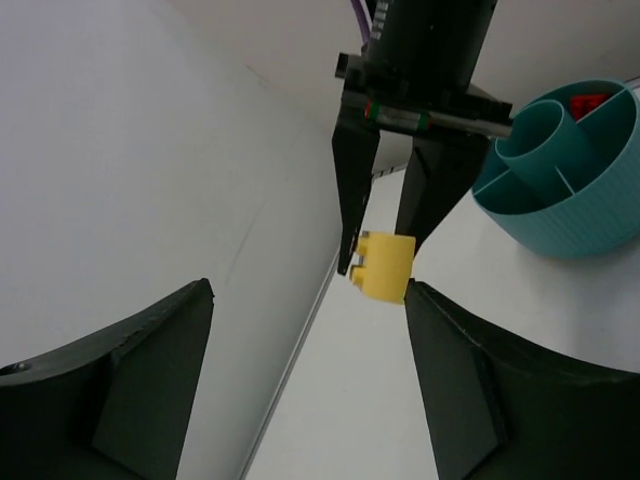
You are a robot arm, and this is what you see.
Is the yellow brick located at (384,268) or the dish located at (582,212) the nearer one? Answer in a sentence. Between the dish located at (582,212) and the yellow brick located at (384,268), the nearer to the camera turns out to be the yellow brick.
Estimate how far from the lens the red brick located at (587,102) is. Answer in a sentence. In this image, the depth of the red brick located at (587,102) is roughly 375 mm.
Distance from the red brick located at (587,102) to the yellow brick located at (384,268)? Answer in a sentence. The segment joining the yellow brick located at (384,268) and the red brick located at (587,102) has a length of 304 mm.
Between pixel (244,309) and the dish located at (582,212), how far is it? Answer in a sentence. The segment joining the dish located at (582,212) and pixel (244,309) has a length of 544 mm.
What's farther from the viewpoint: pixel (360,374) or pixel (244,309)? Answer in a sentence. When pixel (360,374) and pixel (244,309) are compared by camera distance, the farther is pixel (244,309).
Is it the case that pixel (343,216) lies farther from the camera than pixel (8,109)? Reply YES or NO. NO.
